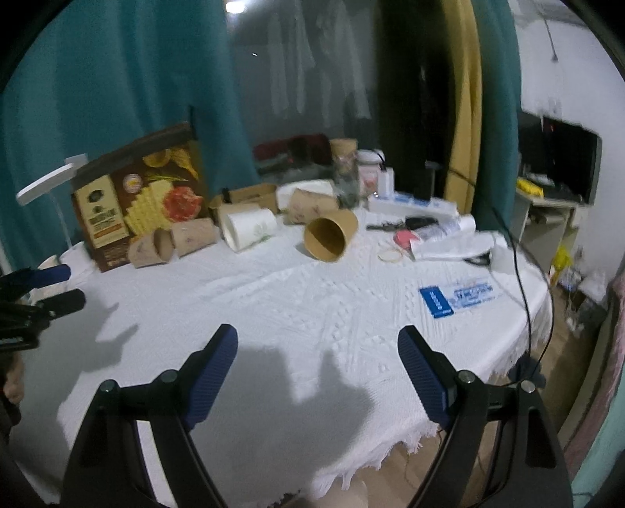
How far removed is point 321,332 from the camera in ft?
0.835

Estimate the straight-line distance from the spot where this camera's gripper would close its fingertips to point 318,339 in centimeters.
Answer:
12.6

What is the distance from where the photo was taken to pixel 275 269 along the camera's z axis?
366 millimetres

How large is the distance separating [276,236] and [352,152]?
298 mm

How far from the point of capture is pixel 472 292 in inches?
10.47

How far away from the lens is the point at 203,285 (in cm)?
34.8

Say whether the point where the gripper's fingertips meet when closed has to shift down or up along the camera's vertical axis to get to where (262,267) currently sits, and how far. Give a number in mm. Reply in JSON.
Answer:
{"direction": "up", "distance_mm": 27}

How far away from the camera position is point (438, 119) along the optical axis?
2.562 feet

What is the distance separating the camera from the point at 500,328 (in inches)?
8.32

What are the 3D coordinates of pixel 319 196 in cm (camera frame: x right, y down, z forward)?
(0.8, -12.6, 45.1)

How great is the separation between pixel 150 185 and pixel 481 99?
1.070m

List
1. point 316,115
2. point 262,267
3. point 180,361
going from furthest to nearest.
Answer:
point 316,115
point 262,267
point 180,361

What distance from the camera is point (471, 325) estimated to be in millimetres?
226

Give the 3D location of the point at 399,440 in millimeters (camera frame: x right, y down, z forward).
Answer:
(75, 160, 160)

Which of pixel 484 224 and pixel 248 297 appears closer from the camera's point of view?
pixel 248 297

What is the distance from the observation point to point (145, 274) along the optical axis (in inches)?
15.52

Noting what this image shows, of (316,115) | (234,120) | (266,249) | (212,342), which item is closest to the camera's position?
(212,342)

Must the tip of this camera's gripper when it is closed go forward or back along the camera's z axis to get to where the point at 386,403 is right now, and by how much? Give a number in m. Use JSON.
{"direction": "forward", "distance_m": 0.046}

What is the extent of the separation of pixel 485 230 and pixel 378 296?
79.0cm

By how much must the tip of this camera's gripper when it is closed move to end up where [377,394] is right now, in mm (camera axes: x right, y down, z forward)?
(54, 82, 56)

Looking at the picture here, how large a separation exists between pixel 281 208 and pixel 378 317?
354mm

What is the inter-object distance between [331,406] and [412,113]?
1.091 metres

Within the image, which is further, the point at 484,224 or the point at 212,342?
the point at 484,224

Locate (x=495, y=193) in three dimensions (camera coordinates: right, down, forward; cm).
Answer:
(67.7, -25.5, 68.7)

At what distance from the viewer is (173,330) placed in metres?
0.270

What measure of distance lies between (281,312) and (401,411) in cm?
17.9
